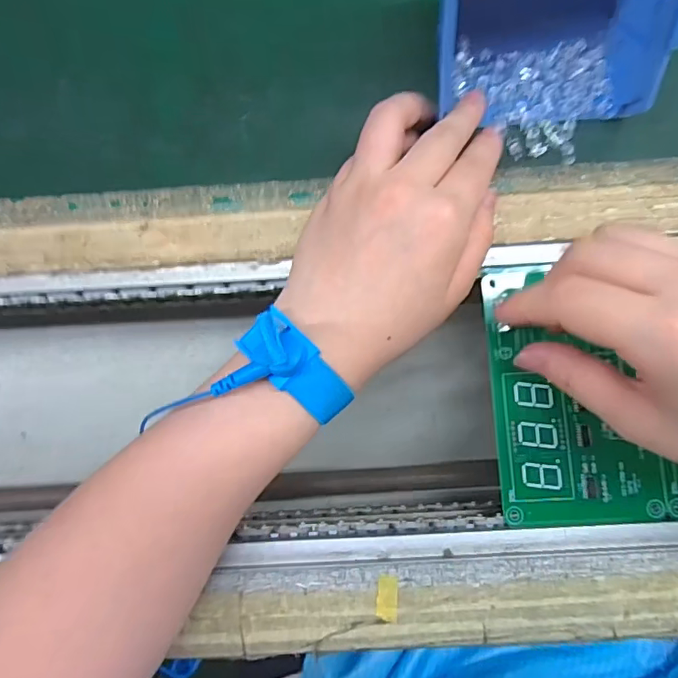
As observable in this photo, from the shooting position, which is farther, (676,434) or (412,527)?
(412,527)

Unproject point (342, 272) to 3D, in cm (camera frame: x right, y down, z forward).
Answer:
(0.2, -2.9, 21.9)

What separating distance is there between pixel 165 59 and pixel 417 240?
17.9 centimetres

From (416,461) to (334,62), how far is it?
25.7 centimetres

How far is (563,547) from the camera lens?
0.818ft

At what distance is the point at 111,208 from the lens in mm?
266

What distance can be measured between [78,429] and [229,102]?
253 mm

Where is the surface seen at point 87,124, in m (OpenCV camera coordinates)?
(-0.134, -0.115, 0.273)

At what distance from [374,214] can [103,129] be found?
6.37 inches

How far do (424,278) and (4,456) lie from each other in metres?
0.335

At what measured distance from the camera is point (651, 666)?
378mm

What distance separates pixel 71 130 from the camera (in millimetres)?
272

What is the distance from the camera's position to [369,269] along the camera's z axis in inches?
8.55

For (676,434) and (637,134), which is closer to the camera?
(676,434)

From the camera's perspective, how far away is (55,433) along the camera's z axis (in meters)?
0.383

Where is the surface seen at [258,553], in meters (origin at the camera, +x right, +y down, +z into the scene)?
(-0.038, 0.099, 0.258)

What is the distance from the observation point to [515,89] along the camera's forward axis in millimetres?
258

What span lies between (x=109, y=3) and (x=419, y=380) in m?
0.299

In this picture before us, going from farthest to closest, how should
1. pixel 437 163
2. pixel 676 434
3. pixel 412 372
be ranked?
pixel 412 372
pixel 437 163
pixel 676 434

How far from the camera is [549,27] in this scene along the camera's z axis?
0.832 feet

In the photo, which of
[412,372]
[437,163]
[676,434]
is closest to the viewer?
[676,434]

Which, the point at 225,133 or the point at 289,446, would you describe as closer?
the point at 289,446

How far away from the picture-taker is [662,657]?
37.8cm
